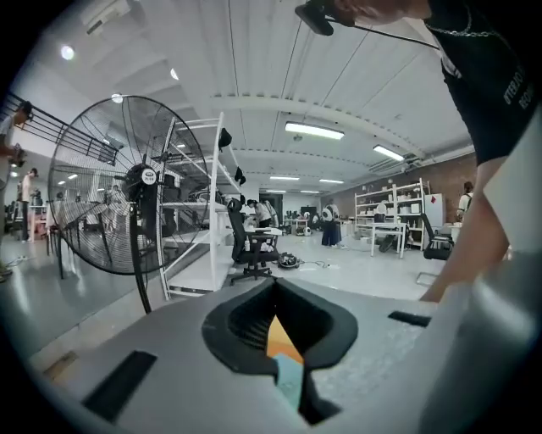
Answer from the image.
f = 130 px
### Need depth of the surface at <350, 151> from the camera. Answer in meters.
3.374 m

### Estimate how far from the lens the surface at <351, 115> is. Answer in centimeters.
197.1 cm

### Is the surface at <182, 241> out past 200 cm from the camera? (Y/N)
N

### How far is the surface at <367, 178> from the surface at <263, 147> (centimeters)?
487.1 cm

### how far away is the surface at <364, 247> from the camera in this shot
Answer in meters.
3.570 m

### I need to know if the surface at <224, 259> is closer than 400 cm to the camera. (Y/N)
Y

